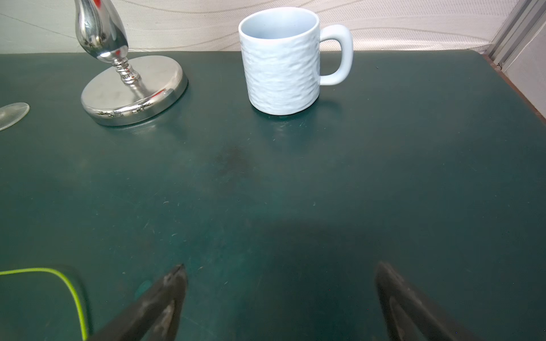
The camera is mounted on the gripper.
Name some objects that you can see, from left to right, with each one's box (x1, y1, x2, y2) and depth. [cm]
1. yellow-green cable: [0, 268, 88, 341], 14.0 cm
2. silver metal lamp: [75, 0, 188, 126], 29.0 cm
3. light blue mug: [239, 7, 353, 115], 20.6 cm

